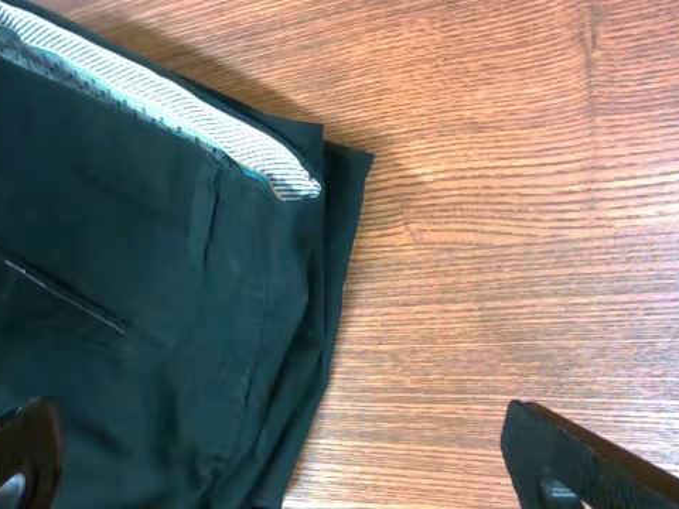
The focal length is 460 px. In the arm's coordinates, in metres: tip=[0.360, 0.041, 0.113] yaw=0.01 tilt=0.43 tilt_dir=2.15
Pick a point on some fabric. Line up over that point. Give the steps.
Fabric: at (106, 277)
Going straight down, the gripper lands at: (358, 310)
Offset right in the image ≈ -0.138 m
Offset up in the image ≈ 0.009 m
Image right, in the arm's axes = (cos(yaw), sin(yaw)) = (cos(0.01), sin(0.01)) = (1.000, 0.010)
Image up, in the arm's axes = (-sin(yaw), cos(yaw)) = (-0.010, 1.000)
Move = offset right × image right + offset up × image up = -0.138 × (1.000, 0.010) + 0.009 × (-0.010, 1.000) = (-0.138, 0.008) m
New position = tip + move = (0.360, 0.041) + (-0.138, 0.008) = (0.222, 0.049) m
Length of the move = √((-0.138)² + 0.008²) = 0.138 m
Lined up to begin with (within 0.02 m)? 0.138 ≥ 0.02, so no
